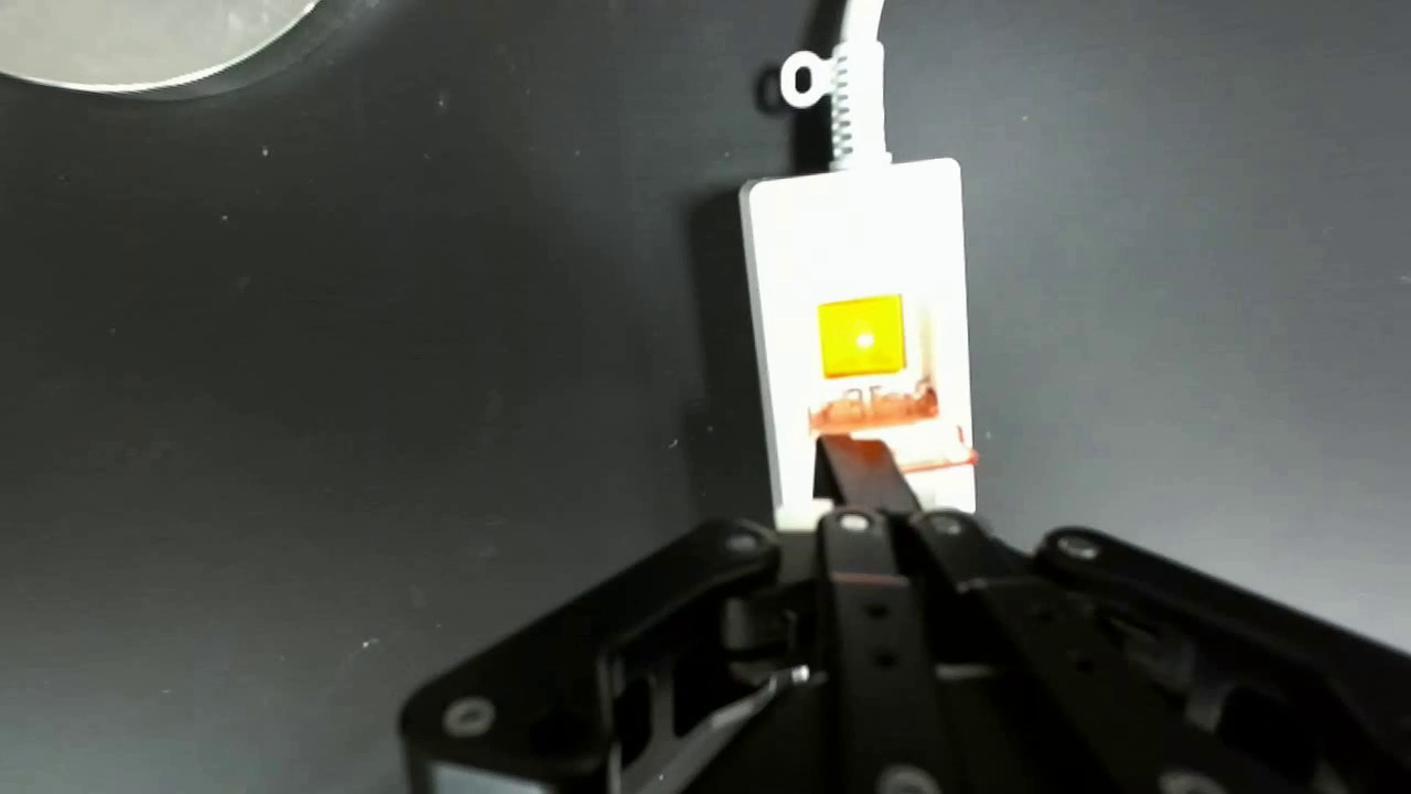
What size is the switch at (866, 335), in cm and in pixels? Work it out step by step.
Real size ~ 2.0 cm
Edge pixels: (820, 340), (904, 332)
Size in pixels = sqrt((904 - 820)**2 + (340 - 332)**2) = 84 px
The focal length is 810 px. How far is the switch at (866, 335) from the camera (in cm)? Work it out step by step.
Distance = focal length * real size / size in pixels = 810 * 2.0 / 84 = 19.3 cm
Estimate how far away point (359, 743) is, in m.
0.256
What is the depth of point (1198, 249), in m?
0.234
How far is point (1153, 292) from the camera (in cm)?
23.6
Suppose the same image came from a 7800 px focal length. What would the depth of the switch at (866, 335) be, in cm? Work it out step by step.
Distance = focal length * real size / size in pixels = 7800 * 2.0 / 84 = 185.7 cm
